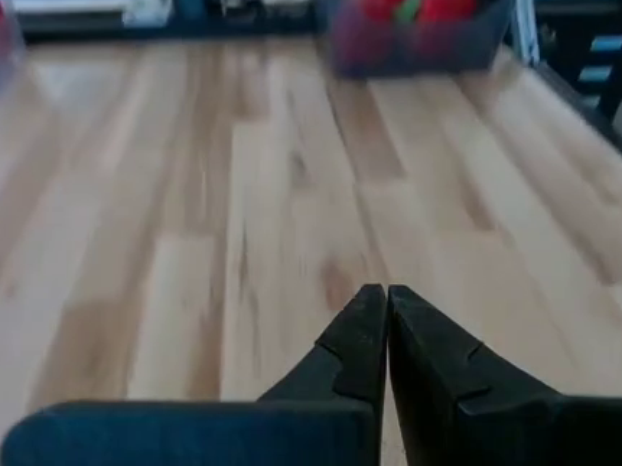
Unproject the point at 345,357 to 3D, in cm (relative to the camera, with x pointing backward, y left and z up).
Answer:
(-6.9, -0.5, -1.8)

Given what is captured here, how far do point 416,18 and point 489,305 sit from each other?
322 mm

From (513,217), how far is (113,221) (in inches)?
10.64

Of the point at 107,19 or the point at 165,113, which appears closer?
the point at 165,113

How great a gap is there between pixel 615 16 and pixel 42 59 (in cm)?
70.0

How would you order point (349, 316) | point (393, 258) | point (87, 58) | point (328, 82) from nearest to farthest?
1. point (349, 316)
2. point (393, 258)
3. point (328, 82)
4. point (87, 58)

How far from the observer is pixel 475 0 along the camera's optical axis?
19.17 inches

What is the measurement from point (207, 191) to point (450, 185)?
0.178 m

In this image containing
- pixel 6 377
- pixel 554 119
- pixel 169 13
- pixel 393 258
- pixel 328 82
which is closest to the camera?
pixel 6 377

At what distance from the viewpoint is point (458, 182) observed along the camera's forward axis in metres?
0.341

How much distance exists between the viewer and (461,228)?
0.305 metres

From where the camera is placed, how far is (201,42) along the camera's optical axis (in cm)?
55.1

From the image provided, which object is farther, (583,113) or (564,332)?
(583,113)

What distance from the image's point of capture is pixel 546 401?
0.039 metres

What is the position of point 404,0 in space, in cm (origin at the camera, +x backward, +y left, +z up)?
(-46.4, -9.5, 23.6)

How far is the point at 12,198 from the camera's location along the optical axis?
0.343 meters

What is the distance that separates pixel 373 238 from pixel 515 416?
258mm

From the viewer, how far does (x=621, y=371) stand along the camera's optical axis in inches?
8.74

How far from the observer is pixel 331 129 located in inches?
15.85

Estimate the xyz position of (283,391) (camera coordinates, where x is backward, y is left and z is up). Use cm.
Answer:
(-6.1, 0.3, -2.0)

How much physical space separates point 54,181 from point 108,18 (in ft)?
1.028

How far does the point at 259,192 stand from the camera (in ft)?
1.114

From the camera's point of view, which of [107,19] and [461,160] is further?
[107,19]
